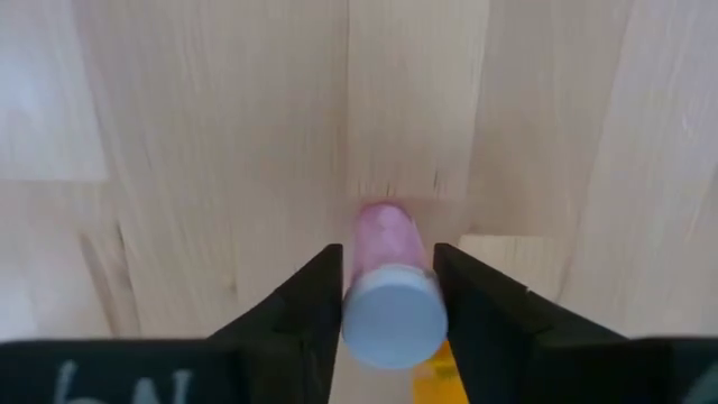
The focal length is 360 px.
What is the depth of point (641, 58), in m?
0.12
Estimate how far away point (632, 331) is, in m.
0.16
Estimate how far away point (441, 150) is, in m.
0.14
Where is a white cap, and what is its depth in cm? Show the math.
Location: (395, 323)
Opposite edges: (394, 264), (394, 368)
Apparent span = 368 − 264 = 104 px
Real span ≈ 2.5 cm
Distance from the camera = focal length × real span ÷ apparent span = 360 × 2.5 ÷ 104 = 8.7 cm
